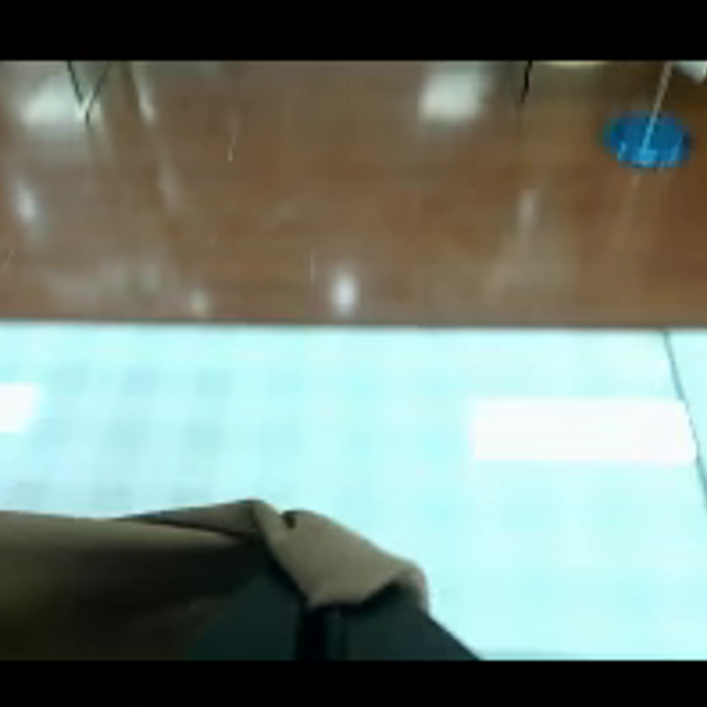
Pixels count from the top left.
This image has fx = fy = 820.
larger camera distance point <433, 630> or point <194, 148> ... point <194, 148>
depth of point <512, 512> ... 29.6 inches
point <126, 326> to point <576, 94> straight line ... 28.6 inches
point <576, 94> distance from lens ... 47.6 inches
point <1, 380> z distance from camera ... 33.8 inches
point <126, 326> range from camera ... 35.8 inches
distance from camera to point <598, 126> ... 45.5 inches
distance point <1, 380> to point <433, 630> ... 32.2 inches
